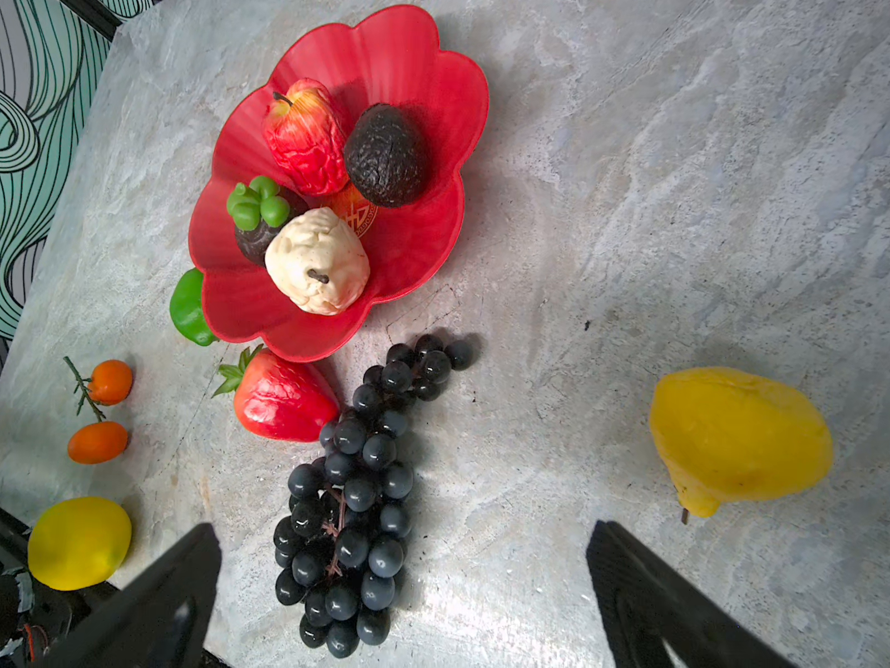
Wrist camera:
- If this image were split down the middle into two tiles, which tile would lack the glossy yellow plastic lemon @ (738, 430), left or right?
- Left
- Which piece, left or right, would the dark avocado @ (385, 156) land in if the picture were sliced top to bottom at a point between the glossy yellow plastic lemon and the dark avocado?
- Left
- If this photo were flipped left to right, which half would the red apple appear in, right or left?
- Right
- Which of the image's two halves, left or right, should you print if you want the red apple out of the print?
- Right
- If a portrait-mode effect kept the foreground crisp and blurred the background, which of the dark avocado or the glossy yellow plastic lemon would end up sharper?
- The glossy yellow plastic lemon
